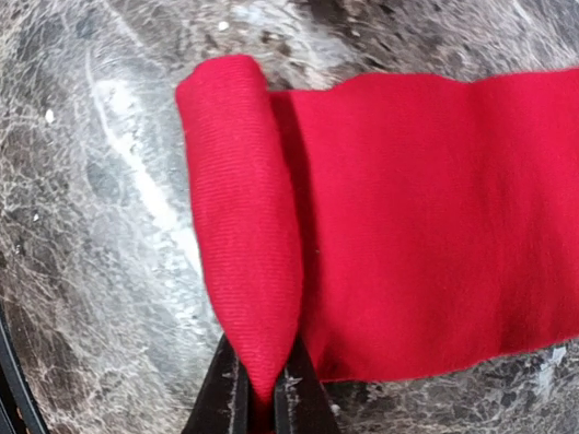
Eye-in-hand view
From the surface at (x=53, y=77) to the surface at (x=558, y=150) it is 16.4 cm.
Taking depth into account, the surface at (x=511, y=398) and the surface at (x=459, y=421) are 1.9 cm apart.
The z-distance from the camera to the surface at (x=476, y=345) is 9.2 cm.
Measured in 3D, the distance from the surface at (x=390, y=388) to the surface at (x=149, y=89) is 11.3 cm.
The surface at (x=53, y=77) lies at roughly 10.3 cm from the camera.
The distance between the lens and the surface at (x=511, y=398) is 9.7 cm.
